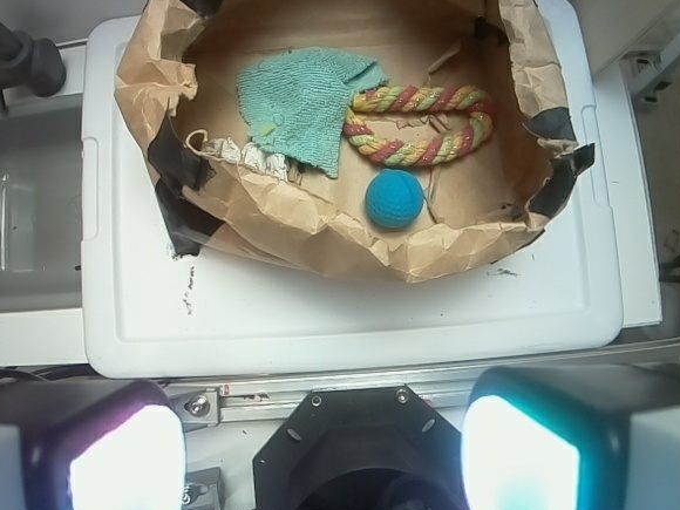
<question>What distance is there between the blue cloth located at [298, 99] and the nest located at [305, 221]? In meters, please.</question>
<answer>0.141 meters</answer>
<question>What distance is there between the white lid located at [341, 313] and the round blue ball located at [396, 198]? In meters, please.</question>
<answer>0.090 meters</answer>
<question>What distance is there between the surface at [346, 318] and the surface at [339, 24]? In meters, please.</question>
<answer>0.229 meters</answer>
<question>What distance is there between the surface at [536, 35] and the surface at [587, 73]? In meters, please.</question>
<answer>0.143 meters</answer>
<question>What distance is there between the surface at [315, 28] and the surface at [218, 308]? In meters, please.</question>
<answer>0.231 meters</answer>
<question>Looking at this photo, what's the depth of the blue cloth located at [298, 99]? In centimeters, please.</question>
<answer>28.6 centimeters</answer>
